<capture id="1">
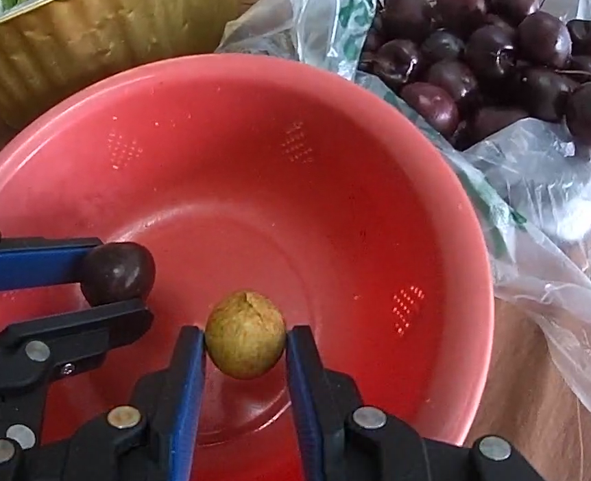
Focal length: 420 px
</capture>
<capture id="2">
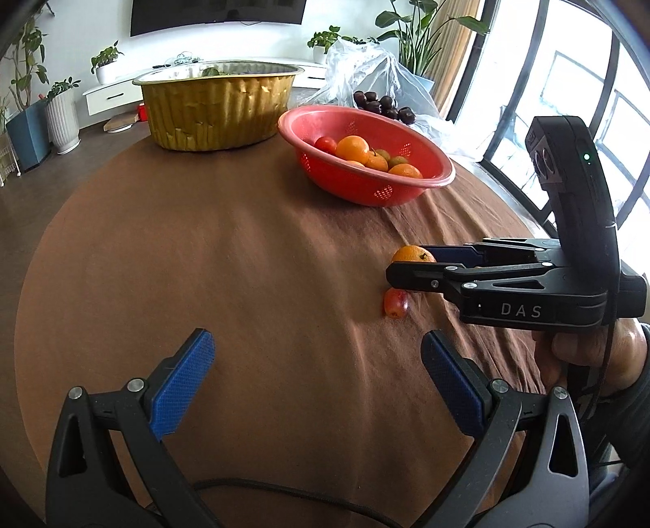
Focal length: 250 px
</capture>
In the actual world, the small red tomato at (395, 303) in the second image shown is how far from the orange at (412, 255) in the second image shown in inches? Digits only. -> 1.5
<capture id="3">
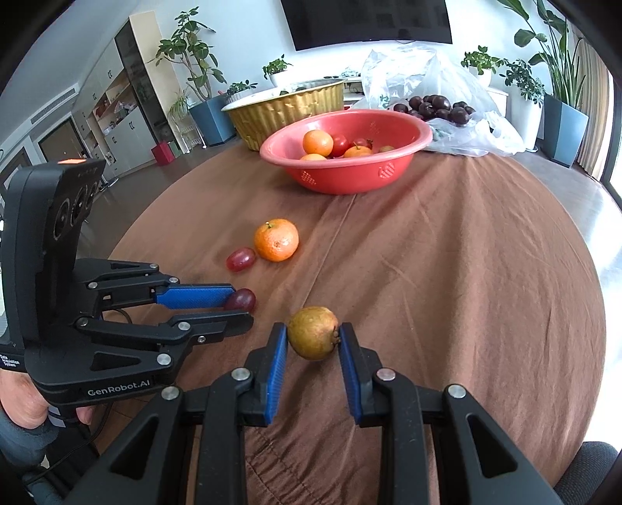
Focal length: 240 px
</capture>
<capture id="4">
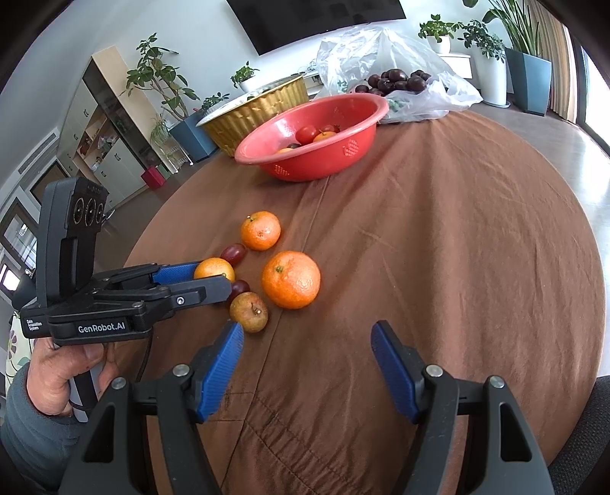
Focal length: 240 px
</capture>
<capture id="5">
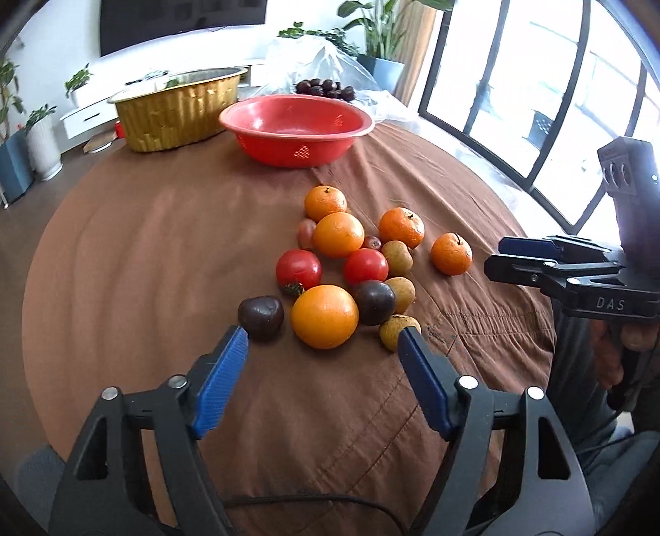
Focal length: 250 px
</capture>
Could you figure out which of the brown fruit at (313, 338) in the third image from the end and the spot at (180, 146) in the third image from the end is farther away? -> spot at (180, 146) in the third image from the end
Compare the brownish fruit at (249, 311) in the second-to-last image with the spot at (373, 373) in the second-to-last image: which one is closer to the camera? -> spot at (373, 373) in the second-to-last image
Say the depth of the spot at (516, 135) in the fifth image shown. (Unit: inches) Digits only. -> 61.5
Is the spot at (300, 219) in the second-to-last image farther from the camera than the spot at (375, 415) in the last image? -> Yes
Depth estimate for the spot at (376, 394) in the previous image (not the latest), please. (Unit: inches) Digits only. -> 4.4
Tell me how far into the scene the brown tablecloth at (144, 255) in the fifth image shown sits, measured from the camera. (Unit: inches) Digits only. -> 7.1
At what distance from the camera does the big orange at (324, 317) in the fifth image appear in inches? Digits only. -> 5.4
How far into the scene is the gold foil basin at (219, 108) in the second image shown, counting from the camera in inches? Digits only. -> 8.8
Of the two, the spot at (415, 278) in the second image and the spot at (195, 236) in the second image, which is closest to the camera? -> spot at (415, 278) in the second image
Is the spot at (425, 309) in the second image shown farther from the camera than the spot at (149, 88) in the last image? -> No
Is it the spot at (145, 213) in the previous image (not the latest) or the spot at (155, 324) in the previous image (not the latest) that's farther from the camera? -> spot at (145, 213) in the previous image (not the latest)
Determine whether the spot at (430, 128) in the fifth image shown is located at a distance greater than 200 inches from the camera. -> No
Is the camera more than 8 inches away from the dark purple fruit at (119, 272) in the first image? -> No
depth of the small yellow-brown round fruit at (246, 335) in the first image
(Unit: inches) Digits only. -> 4.5
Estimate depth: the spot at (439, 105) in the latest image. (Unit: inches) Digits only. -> 81.2
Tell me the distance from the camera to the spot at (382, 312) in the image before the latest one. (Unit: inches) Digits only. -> 5.5
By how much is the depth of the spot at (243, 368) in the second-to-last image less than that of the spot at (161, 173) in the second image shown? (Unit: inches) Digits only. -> 3.2
